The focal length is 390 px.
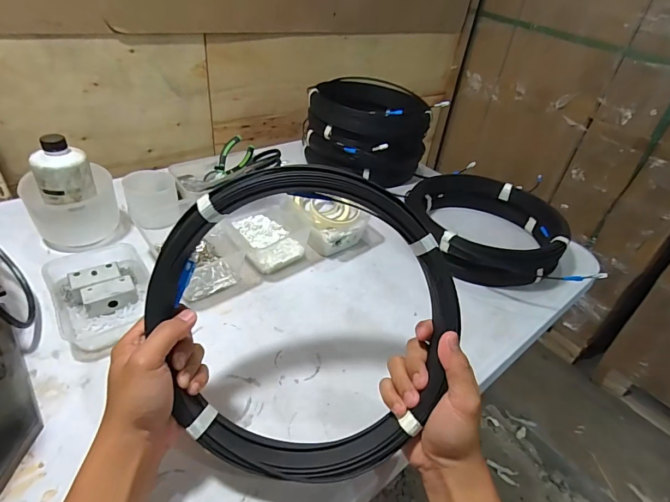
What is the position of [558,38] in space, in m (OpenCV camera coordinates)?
(0.660, -0.629, 1.140)

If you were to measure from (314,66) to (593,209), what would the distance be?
38.29 inches

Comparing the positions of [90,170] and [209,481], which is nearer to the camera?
[209,481]

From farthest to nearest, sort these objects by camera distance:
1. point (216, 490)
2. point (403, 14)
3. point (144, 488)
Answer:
point (403, 14) → point (216, 490) → point (144, 488)

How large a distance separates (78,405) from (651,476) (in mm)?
1517

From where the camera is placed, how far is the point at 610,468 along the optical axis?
117.1 cm

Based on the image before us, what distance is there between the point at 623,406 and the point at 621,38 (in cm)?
117.2

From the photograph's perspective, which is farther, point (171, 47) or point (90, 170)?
point (171, 47)

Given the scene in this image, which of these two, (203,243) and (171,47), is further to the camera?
(171,47)

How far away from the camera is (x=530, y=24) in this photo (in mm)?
1186

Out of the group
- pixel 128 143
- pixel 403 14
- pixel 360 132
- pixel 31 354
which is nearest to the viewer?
pixel 31 354

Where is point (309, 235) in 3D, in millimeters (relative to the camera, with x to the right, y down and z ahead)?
(-42, -26, 637)

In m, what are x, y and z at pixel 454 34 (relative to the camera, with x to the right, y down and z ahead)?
(0.423, -0.770, 1.369)

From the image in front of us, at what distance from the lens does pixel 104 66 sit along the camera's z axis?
0.782 metres

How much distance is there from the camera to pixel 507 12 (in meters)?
1.239

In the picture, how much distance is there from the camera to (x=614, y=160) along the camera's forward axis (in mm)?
1145

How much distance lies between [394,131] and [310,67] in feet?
1.400

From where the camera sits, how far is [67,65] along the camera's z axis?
29.10 inches

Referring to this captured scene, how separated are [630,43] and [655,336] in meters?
0.864

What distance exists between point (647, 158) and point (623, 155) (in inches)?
2.29

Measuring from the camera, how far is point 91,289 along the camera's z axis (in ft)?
1.702

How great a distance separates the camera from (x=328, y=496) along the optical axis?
363 mm

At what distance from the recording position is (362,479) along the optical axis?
1.252ft
